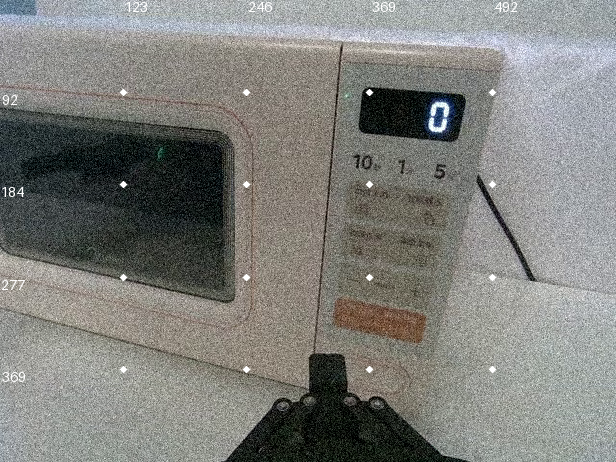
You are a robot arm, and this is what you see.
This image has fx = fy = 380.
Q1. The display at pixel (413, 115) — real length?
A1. ~53 mm.

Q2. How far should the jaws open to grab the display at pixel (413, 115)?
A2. ~24 mm.

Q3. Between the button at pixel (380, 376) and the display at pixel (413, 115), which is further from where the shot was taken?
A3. The button.

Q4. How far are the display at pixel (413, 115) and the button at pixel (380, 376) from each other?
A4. ~175 mm.

